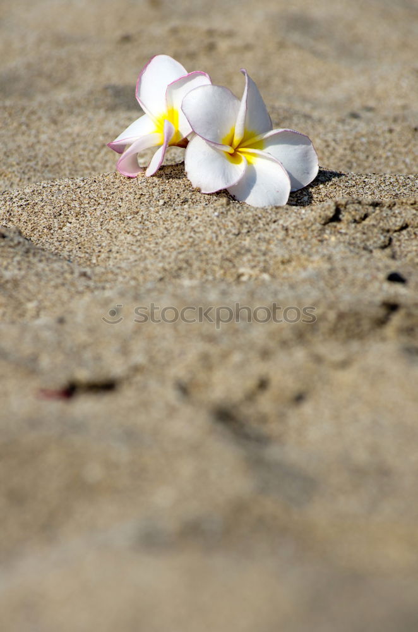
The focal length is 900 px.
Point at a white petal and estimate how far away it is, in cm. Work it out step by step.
Position in the image: (251, 113)
Opposite edges: (246, 71), (249, 138)
Size in pixels = sqrt((249 - 246)^2 + (138 - 71)^2) = 67 px
Actual size: about 3.6 cm
Distance = focal length * actual size / size in pixels = 900 * 3.6 / 67 = 48.4 cm
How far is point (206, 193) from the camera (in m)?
0.482
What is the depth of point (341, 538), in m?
0.335
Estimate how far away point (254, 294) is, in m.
0.420
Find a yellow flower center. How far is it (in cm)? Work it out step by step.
Position in the image: (240, 146)
Opposite edges: (222, 144), (262, 148)
Size in pixels = sqrt((262 - 222)^2 + (148 - 144)^2) = 40 px
Actual size: about 2.2 cm
Distance = focal length * actual size / size in pixels = 900 * 2.2 / 40 = 49.5 cm
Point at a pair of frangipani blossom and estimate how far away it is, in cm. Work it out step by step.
Position in the image: (214, 136)
Opposite edges: (136, 97), (312, 178)
Size in pixels = sqrt((312 - 136)^2 + (178 - 97)^2) = 194 px
Actual size: about 10.5 cm
Distance = focal length * actual size / size in pixels = 900 * 10.5 / 194 = 48.7 cm
